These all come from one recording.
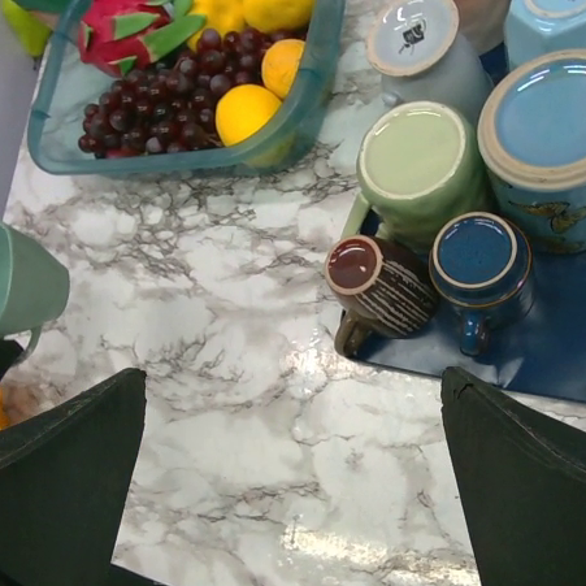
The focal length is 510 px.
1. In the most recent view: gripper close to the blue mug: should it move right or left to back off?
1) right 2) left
2
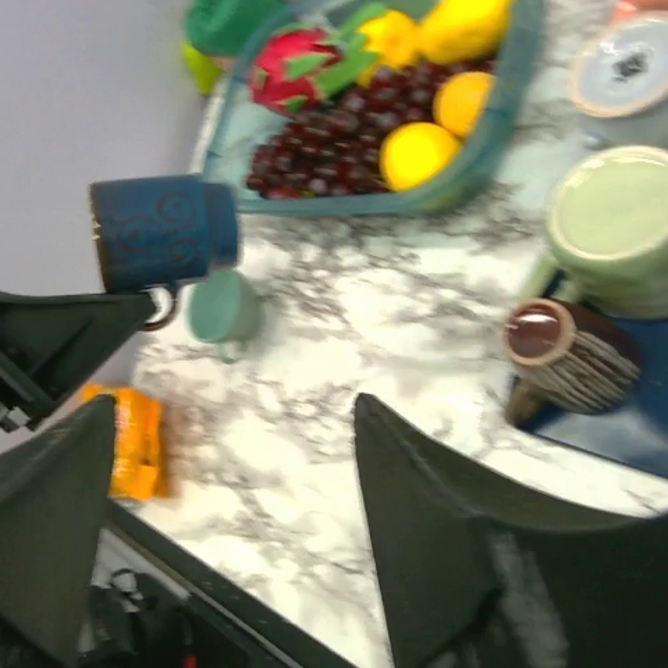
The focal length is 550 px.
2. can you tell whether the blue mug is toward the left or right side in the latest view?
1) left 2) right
1
